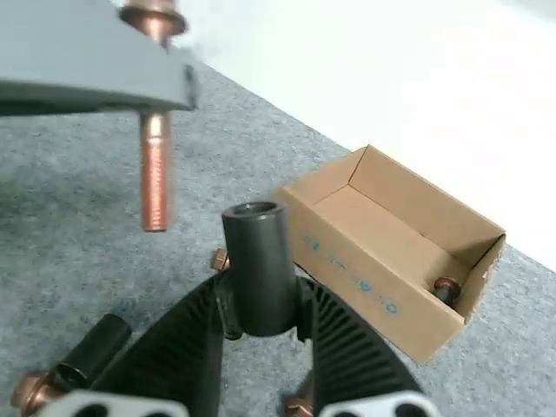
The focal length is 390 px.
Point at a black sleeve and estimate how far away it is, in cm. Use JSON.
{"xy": [256, 257], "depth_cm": 10.2}
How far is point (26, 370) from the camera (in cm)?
19.0
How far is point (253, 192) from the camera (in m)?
0.360
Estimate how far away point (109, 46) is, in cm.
8.5
